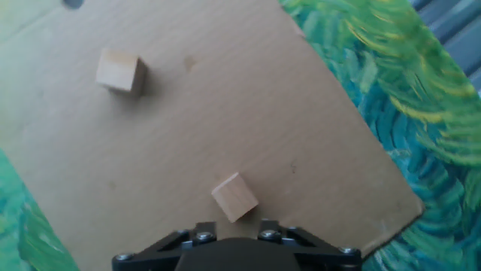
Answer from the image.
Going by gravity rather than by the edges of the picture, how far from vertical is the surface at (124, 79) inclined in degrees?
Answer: about 87 degrees
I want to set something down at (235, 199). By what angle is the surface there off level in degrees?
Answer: about 6 degrees
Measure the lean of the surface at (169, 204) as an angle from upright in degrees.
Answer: about 90 degrees
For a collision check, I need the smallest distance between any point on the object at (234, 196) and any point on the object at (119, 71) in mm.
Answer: about 107mm
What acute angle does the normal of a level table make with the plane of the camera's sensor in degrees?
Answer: about 86 degrees
